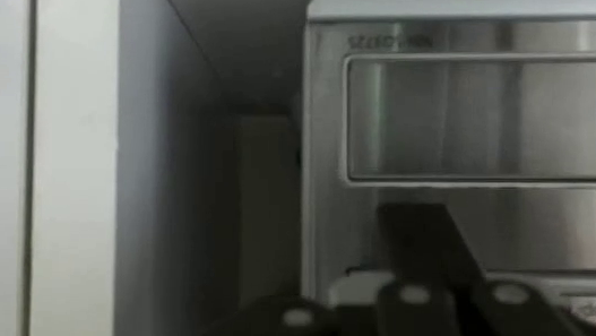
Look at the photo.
What's the length of the vector from the narrow button bar at (573,282) to the point at (480,281)?
1: 5.7 in 2: 2.6 in
Answer: 2
Need depth of the narrow button bar at (573,282) from the camera.
1: 74.6 in 2: 34.8 in 3: 16.2 in 4: 7.5 in
Answer: 4
what is distance of the point at (428,34) to the camera
1: 7.7 in 2: 14.5 in
Answer: 1
How far back from the lens is the point at (480,281)?
1: 2.6 in 2: 5.3 in 3: 10.6 in
Answer: 2
Find the distance between the wide rectangular bottom button at (495,119) and the camera.
1: 7.6 in 2: 3.9 in
Answer: 1
The point at (247,57) is how far from the camera?
1: 35.4 in 2: 13.7 in 3: 22.0 in
Answer: 2
Given the point at (526,80) and the point at (271,110), return the one closer to the camera.
1: the point at (526,80) 2: the point at (271,110)
Answer: 1
depth from camera for the point at (318,277)
1: 12.1 in 2: 7.6 in
Answer: 2
